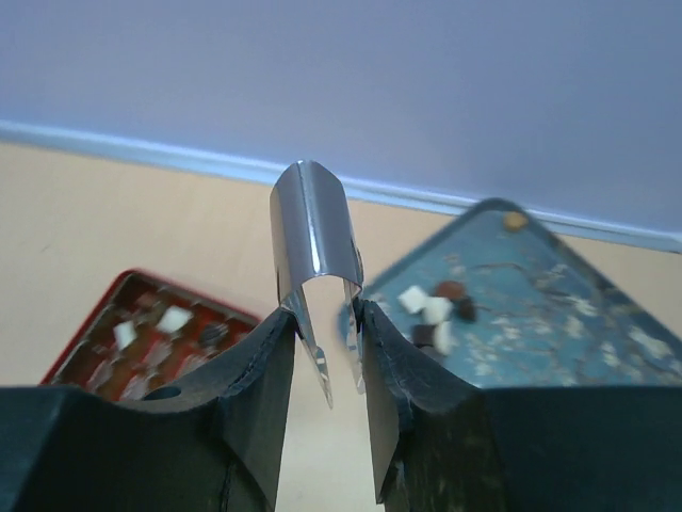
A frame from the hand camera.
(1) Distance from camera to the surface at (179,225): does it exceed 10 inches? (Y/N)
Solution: Y
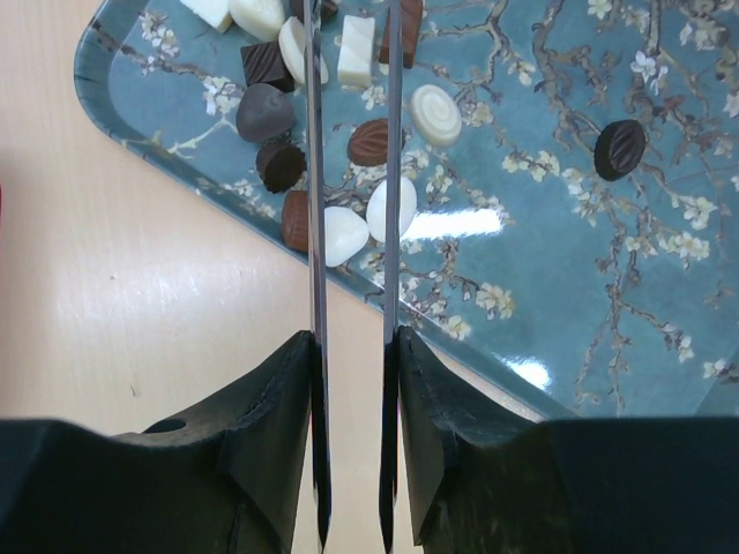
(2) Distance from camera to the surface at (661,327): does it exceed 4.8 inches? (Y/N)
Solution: Y
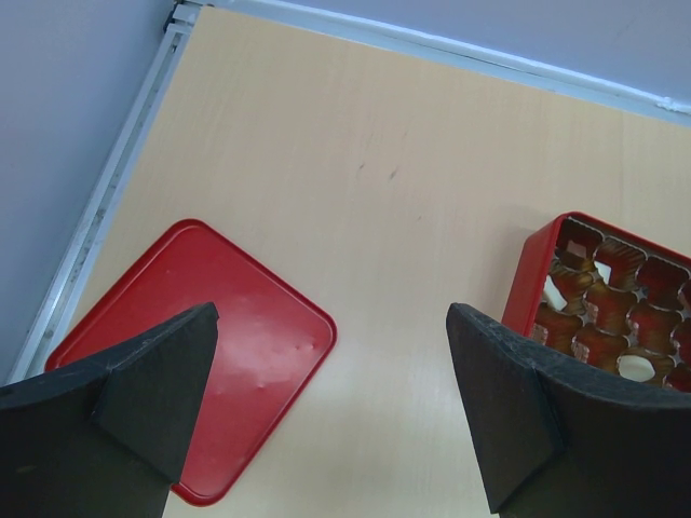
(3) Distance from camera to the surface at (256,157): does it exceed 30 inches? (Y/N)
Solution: N
